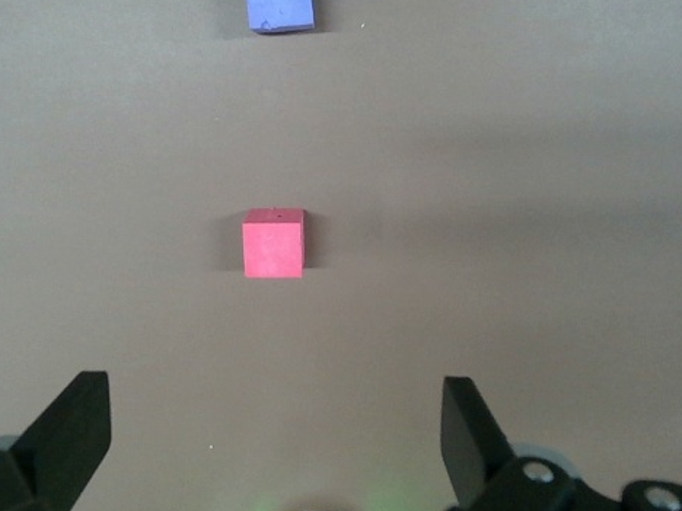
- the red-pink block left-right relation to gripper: Left.
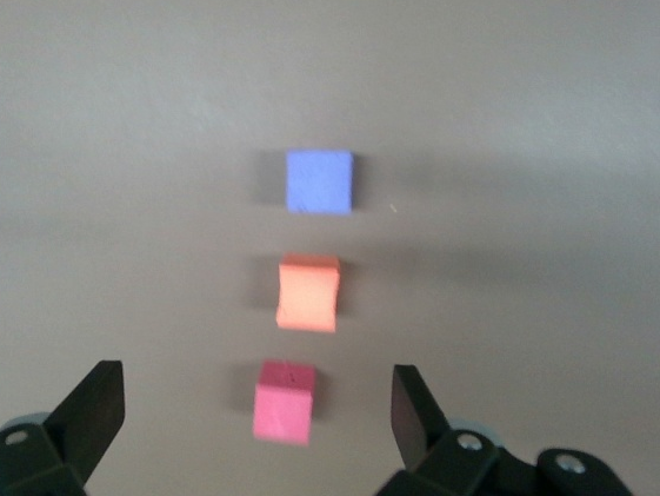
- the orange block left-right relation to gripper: Right.
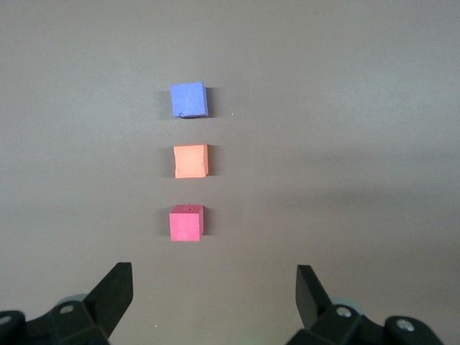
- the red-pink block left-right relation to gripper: Left.
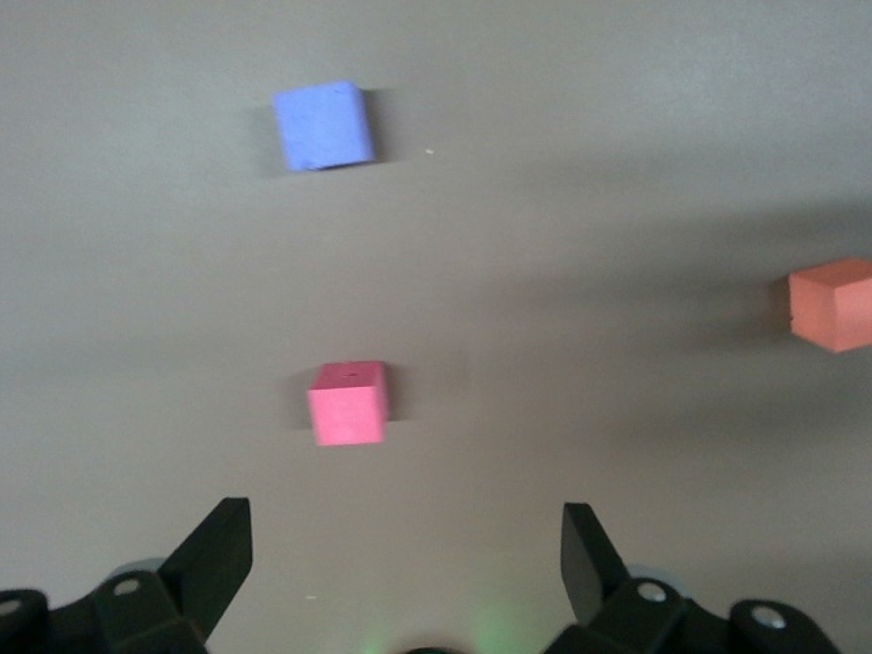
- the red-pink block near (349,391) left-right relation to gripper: Left.
